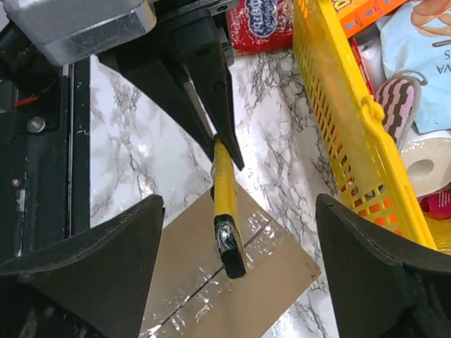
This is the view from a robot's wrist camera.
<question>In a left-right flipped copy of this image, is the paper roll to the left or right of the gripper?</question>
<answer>left</answer>
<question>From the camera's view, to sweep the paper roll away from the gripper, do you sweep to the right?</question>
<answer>yes</answer>
